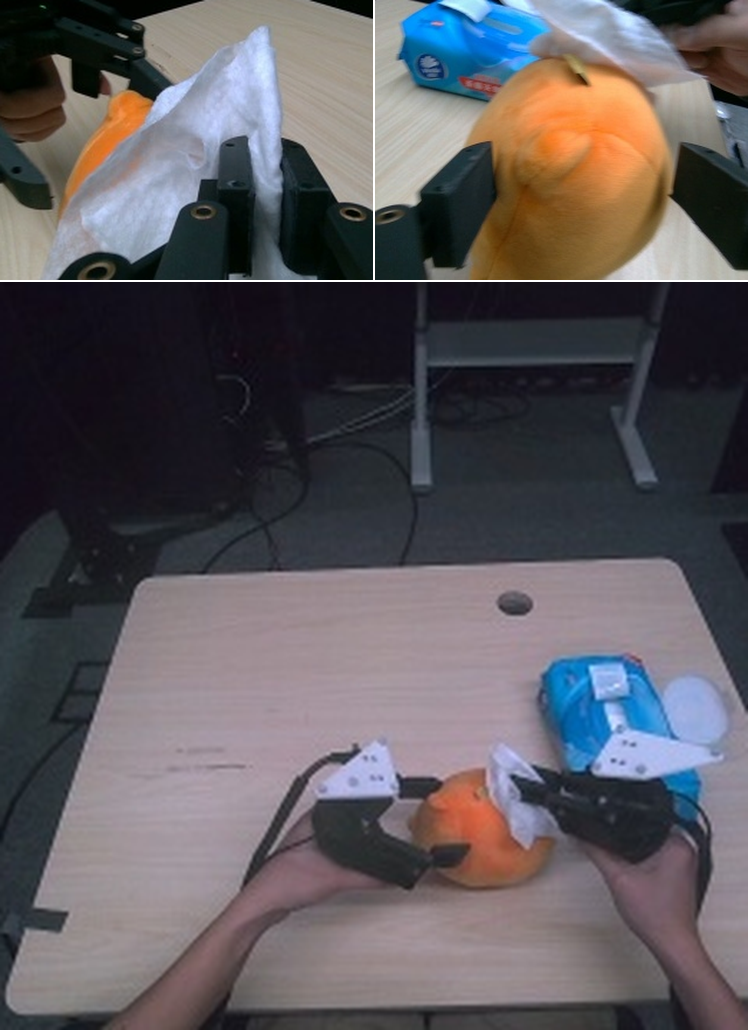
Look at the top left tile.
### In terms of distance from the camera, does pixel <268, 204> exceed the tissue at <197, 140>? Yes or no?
No

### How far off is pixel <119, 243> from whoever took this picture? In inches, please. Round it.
Approximately 4 inches

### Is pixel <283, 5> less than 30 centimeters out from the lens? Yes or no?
No

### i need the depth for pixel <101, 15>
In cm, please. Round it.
Approximately 20 centimeters

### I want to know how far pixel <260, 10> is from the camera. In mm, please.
Approximately 542 millimeters

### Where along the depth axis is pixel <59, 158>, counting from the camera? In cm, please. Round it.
Approximately 30 centimeters

